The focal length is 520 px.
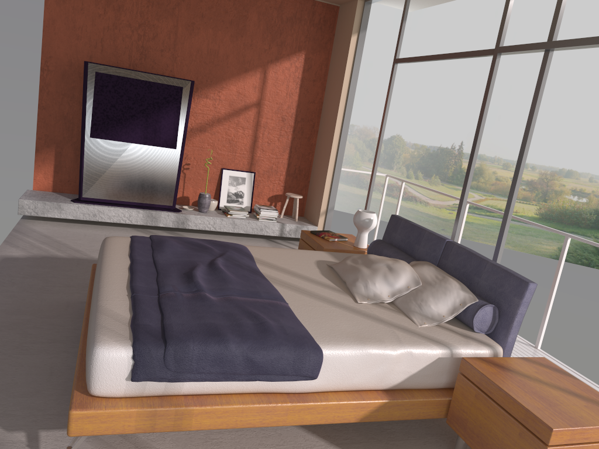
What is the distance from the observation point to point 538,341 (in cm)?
438

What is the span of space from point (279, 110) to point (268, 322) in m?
4.77

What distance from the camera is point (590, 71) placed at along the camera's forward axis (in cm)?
2013

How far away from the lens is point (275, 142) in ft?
23.1

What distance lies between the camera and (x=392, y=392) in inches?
109

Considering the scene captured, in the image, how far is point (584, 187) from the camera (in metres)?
20.7

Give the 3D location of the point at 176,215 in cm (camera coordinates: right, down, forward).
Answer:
(-149, -11, 627)

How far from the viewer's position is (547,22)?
67.0 ft

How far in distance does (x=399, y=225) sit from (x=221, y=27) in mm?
3704

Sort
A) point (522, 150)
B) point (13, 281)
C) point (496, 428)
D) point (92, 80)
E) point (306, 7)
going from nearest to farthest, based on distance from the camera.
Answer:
point (496, 428) → point (522, 150) → point (13, 281) → point (92, 80) → point (306, 7)

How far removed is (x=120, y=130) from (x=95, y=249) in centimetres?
151

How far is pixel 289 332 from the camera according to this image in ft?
8.52

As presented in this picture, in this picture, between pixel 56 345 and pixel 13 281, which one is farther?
pixel 13 281

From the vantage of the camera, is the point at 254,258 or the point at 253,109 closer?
the point at 254,258

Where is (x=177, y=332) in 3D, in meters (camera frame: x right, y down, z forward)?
(-0.56, 0.50, 2.37)

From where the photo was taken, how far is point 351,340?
2.68 meters

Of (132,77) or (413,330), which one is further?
(132,77)

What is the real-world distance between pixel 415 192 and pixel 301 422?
70.0 ft

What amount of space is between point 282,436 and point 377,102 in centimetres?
2175

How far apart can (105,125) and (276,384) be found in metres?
4.42

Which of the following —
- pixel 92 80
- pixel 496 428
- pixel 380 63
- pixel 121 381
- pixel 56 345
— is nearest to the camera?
pixel 121 381

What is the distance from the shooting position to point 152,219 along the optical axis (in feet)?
20.3

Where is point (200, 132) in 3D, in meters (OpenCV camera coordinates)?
(-1.27, -1.19, 6.68)
